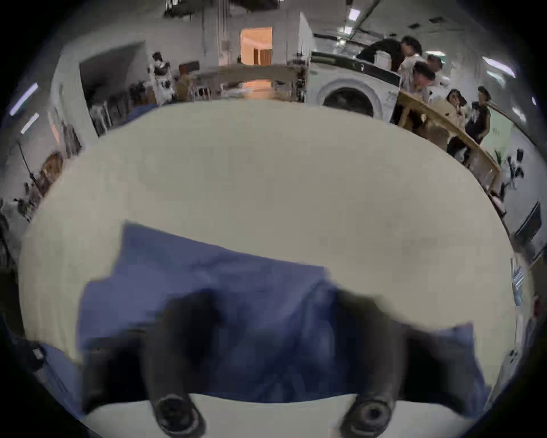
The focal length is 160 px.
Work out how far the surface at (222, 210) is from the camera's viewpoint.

Estimated at 17.6 cm.

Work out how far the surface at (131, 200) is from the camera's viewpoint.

Estimated at 18.7 cm.

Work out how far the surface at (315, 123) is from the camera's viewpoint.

Estimated at 30.9 cm.

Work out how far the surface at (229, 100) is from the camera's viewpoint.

Estimated at 49.8 cm.

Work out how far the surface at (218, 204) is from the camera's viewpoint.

Estimated at 18.1 cm.

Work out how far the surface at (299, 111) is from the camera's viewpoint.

Estimated at 37.0 cm.

